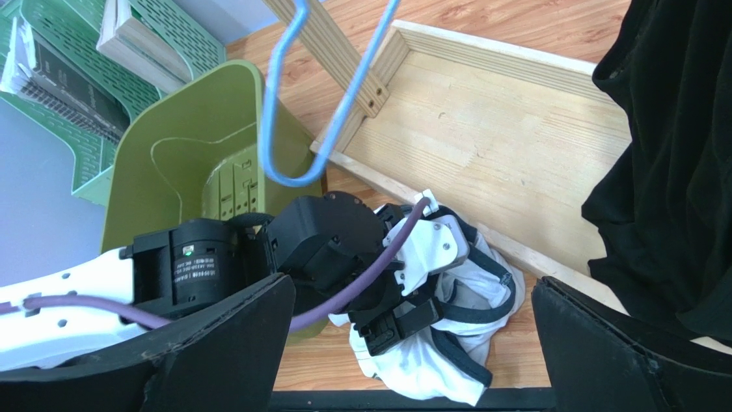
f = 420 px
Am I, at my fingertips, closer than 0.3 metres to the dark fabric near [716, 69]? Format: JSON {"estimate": true}
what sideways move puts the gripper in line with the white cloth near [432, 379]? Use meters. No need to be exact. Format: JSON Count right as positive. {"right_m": 0.02}
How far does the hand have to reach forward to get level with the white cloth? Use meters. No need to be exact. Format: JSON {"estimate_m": 0.06}
